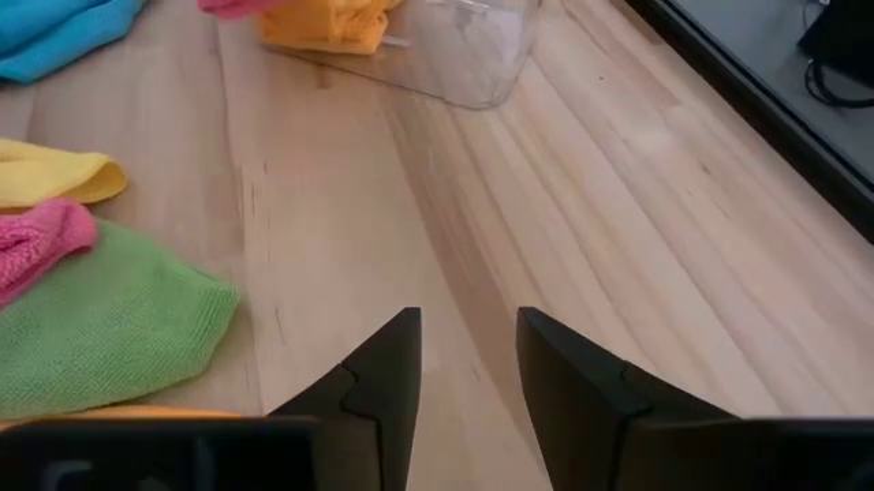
Does a forward move of 0.2 metres take the gripper's fingertips past the green microfiber cloth at (x=114, y=328)?
yes

Hey, the gripper's getting a bit close to the pink towel at (x=49, y=232) — which way should it scoot sideways to back off?
right

Would the gripper be moving away from the green microfiber cloth at (x=114, y=328) if it shifted to the right?
yes

Going by the picture alone, is the pink towel at (x=49, y=232) up or down from the green microfiber cloth at (x=114, y=328)? One word.
up

